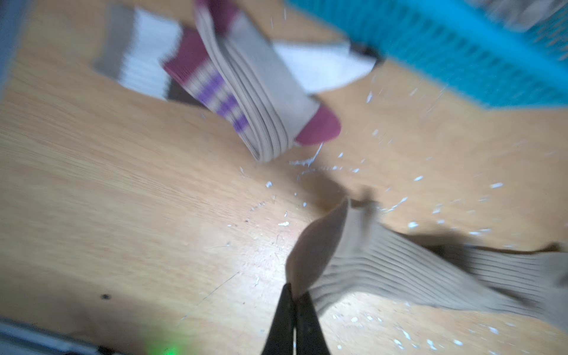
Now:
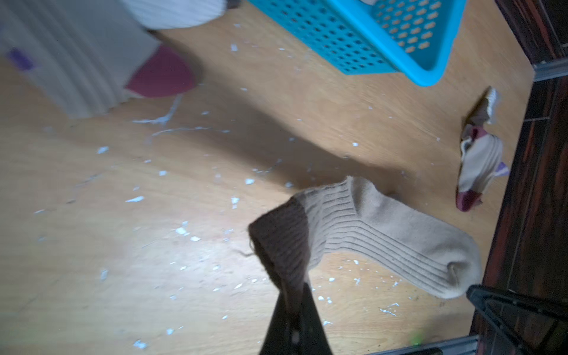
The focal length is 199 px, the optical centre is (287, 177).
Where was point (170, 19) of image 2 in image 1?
[327, 85]
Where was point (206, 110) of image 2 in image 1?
[342, 152]
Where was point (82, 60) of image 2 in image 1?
[274, 124]
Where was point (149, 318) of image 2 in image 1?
hidden
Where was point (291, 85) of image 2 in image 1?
[421, 125]
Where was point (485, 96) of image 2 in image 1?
out of view
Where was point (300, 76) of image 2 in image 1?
[431, 116]
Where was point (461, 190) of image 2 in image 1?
out of view
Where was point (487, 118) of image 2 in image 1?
out of view
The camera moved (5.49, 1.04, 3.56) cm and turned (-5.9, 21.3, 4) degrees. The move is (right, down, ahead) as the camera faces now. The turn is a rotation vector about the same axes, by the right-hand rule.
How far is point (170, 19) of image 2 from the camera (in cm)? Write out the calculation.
Match in image 1: (327, 85)
Lens distortion: small, but non-square pixels can throw off triangulation
Estimated depth ≈ 16.4 cm
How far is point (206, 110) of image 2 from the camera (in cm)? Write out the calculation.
Match in image 1: (342, 152)
Lens distortion: small
Without the rotation = (342, 152) rotated by (5.9, -21.3, -4) degrees = (264, 131)
Parallax in x = 264 − 206 = 58 px
Pixels from centre = 264 − 287 = -23 px
Depth = (focal length × move right − pixels from centre × move ahead) / parallax = (199 × 5.49 − (-23) × 3.56) / 58 = (1092.51 − (-81.88)) / 58 = 1174.39 / 58 = 20.2 cm
